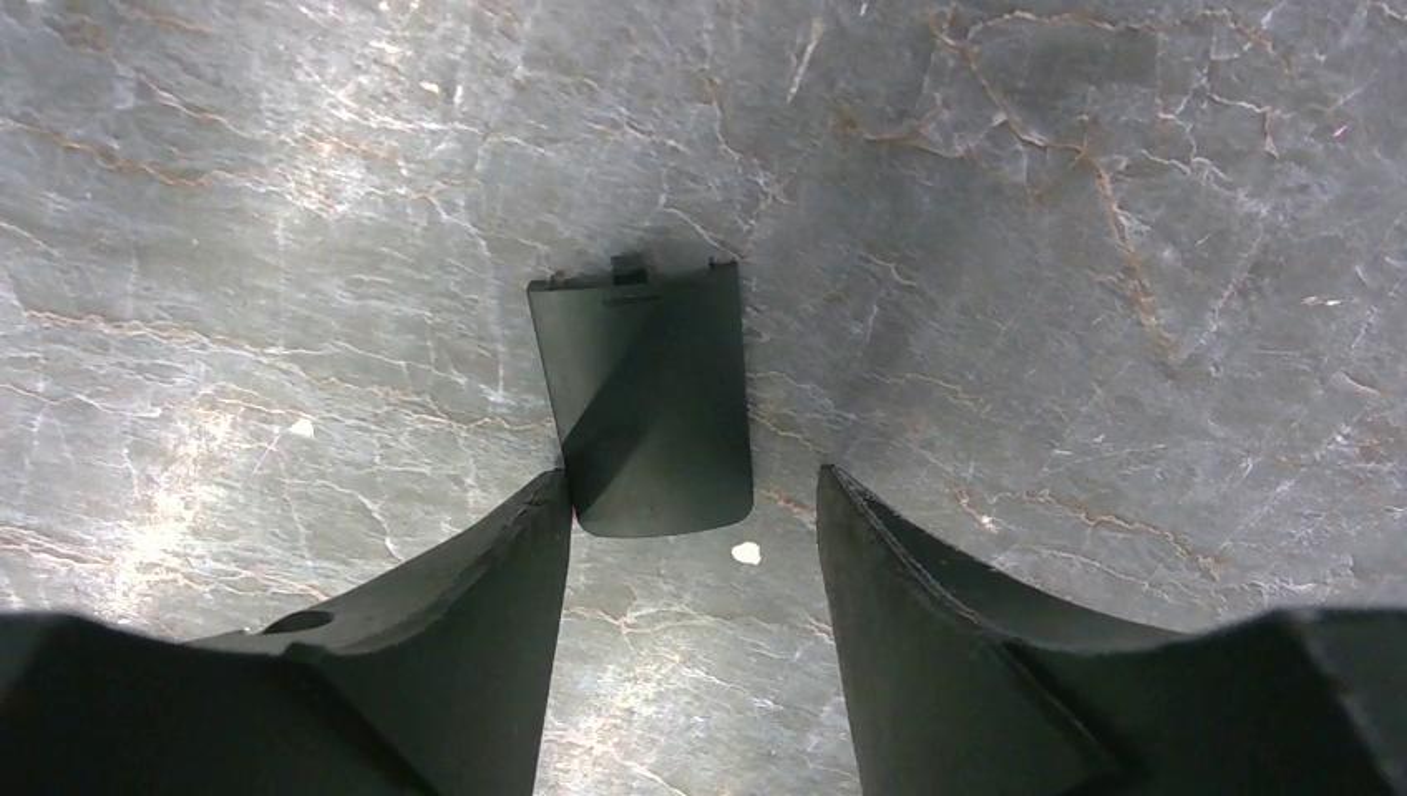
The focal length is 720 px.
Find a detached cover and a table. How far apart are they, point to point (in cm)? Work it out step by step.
Detached cover: at (642, 388), depth ≈ 13.8 cm
Table: at (1079, 249), depth ≈ 13.3 cm
Gap in the image plane ≈ 8.6 cm
Depth gap = 13.8 - 13.3 = 0.5 cm
Distance = sqrt(gap in the image plane^2 + depth gap^2) = sqrt(8.6^2 + 0.5^2) = 8.6 cm
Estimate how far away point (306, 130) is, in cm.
11.9
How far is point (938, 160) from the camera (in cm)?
12.4
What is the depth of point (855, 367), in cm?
14.3
